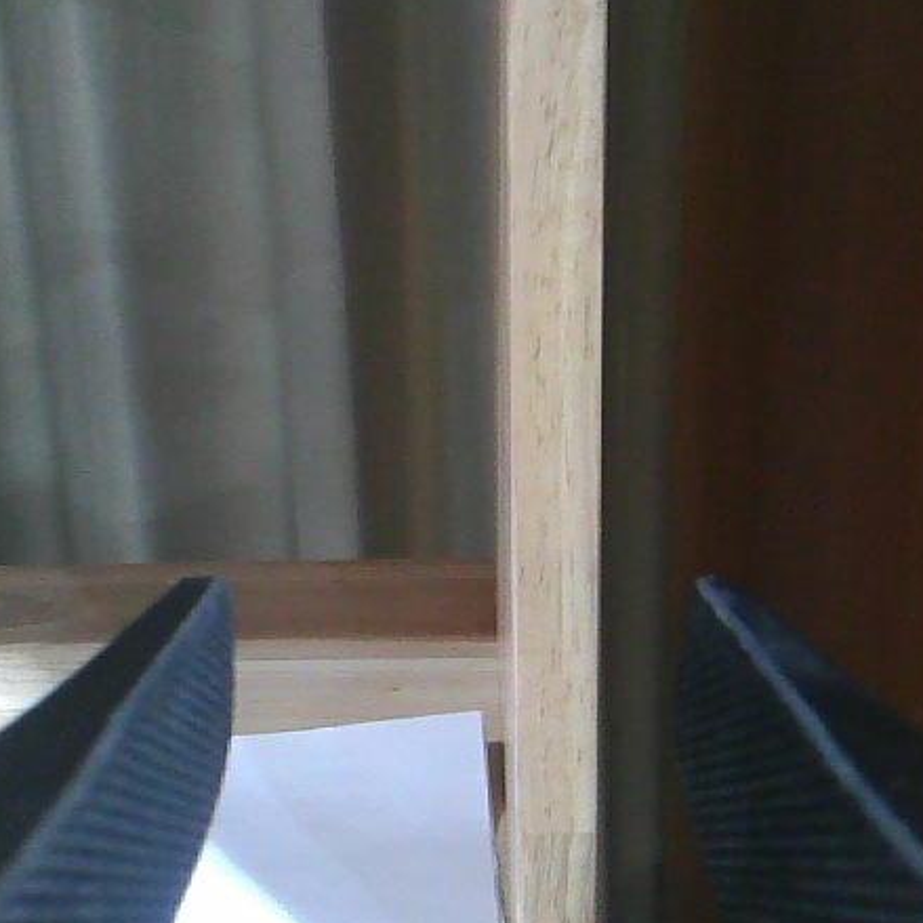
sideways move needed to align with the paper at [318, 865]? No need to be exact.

For the paper at [318, 865]: 0.04 m to the left.

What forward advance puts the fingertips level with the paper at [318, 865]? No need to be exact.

0.13 m forward.

